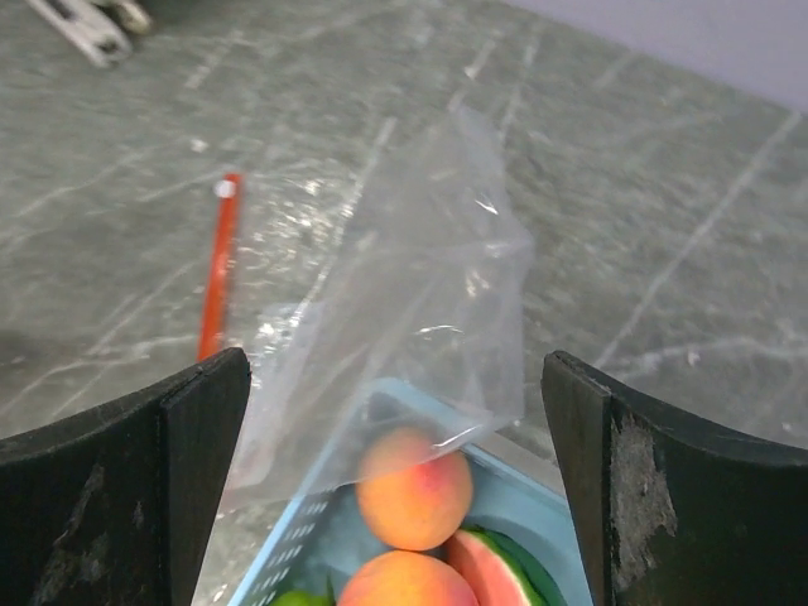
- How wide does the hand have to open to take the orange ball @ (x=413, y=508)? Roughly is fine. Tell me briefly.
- 0.07 meters
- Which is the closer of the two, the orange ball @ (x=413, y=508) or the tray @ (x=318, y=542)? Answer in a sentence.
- Pretty sure it's the orange ball.
